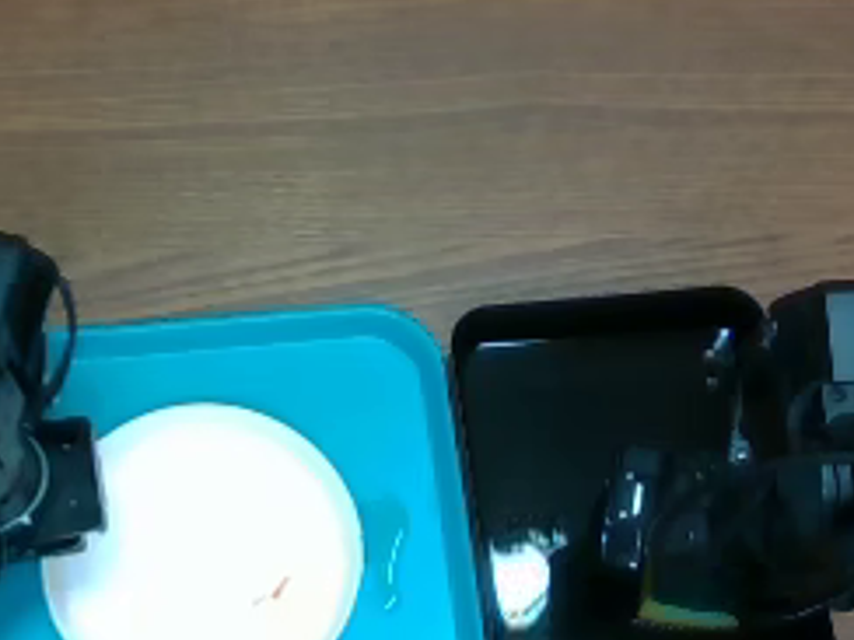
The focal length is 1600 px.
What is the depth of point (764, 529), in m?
0.770
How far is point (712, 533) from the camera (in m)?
0.814
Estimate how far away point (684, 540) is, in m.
0.811
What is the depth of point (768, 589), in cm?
81.6
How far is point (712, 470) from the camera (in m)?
0.820
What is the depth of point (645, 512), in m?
0.831
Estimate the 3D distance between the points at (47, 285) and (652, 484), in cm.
33.0
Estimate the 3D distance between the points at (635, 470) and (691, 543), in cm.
4.9
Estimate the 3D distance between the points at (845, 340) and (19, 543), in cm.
41.2
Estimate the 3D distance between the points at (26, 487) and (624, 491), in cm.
30.9
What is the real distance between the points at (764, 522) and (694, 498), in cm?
5.0
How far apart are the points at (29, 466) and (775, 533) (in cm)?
36.3
